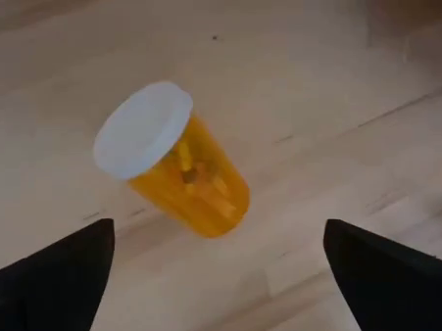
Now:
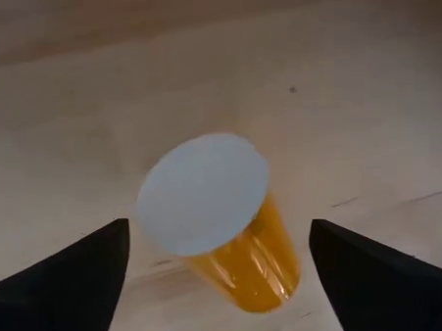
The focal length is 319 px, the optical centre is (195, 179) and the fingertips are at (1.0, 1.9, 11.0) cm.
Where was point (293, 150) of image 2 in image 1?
[228, 93]
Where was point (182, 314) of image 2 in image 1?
[169, 262]
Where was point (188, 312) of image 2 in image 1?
[174, 259]
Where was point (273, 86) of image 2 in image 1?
[196, 37]
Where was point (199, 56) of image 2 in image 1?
[127, 18]
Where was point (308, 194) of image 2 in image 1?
[250, 133]
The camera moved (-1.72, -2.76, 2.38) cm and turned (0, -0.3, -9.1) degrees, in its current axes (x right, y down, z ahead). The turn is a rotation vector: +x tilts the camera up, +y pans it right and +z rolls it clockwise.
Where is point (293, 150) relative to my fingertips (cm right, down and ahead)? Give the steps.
Same point in image 1: (228, 93)
Lens distortion: small
Corrected for the turn = (228, 93) rotated by (0, 0.3, 9.1) degrees = (243, 99)
Disparity in y = 99 - 150 = -51 px
Pixels from centre = 99 - 179 = -80 px
Depth = (focal length * move down - pixels from centre * move ahead) / disparity = (319 * (-2.76) - (-80) * 2.38) / (-51) = (-880.44 - (-190.4)) / (-51) = -690.04 / (-51) = 13.5 cm
Right of the camera = (x - centre x) * depth / focal length = (293 - 195) * 13.5 / 319 = 4.1 cm
Down from the camera = (y - centre y) * depth / focal length = (150 - 179) * 13.5 / 319 = -1.2 cm
Offset = (right, down, depth) - fingertips = (4.1, -1.2, 13.5) - (1.0, 1.9, 11.0) = (3.1, -3.1, 2.5) cm
Between the fingers? no
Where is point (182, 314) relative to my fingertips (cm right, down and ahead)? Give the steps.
Same point in image 1: (169, 262)
Lens distortion: small
Corrected for the turn = (169, 262) rotated by (0, 0.3, 9.1) degrees = (158, 257)
Disparity in y = 257 - 314 = -57 px
Pixels from centre = 257 - 179 = 78 px
Depth = (focal length * move down - pixels from centre * move ahead) / disparity = (319 * (-2.76) - 78 * 2.38) / (-57) = (-880.44 - 185.64) / (-57) = -1066.08 / (-57) = 18.7 cm
Right of the camera: about -0.7 cm
Down from the camera: about 8.1 cm
Offset = (right, down, depth) - fingertips = (-0.7, 8.1, 18.7) - (1.0, 1.9, 11.0) = (-1.7, 6.2, 7.7) cm
Between the fingers? no
